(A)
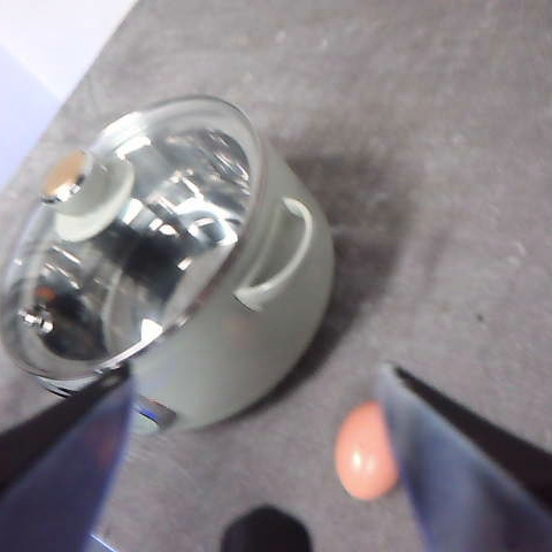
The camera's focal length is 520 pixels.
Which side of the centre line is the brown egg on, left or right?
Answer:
right
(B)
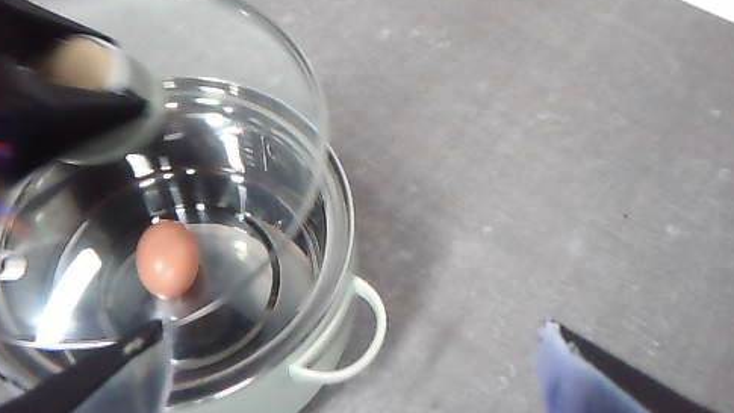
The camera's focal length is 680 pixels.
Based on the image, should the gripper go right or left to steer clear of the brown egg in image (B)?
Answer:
right
